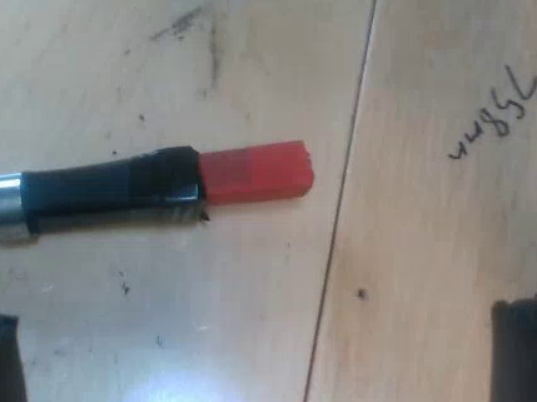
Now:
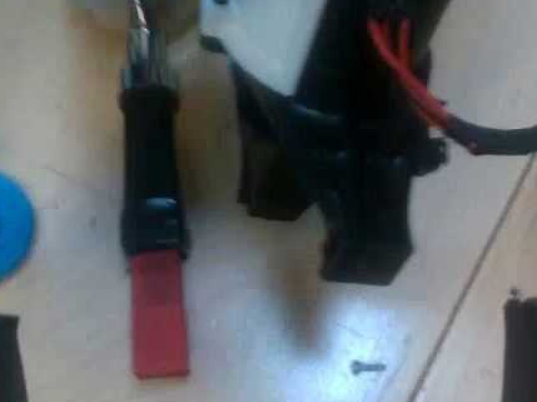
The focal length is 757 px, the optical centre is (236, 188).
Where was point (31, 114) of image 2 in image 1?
out of view
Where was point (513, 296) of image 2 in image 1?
out of view
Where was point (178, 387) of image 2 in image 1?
out of view
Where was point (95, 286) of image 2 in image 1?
out of view
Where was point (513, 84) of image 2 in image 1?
[281, 240]
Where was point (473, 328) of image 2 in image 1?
out of view
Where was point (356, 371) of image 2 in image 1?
out of view
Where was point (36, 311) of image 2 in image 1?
out of view
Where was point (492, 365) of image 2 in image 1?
out of view
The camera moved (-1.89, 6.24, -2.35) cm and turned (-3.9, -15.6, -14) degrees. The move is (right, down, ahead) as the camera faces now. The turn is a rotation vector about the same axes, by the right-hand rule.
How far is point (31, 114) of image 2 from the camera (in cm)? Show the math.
Match in image 1: out of view, so can't triangulate
Depth ≈ 34.2 cm
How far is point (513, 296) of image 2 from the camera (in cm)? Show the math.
Match in image 1: out of view, so can't triangulate
Depth ≈ 31.4 cm
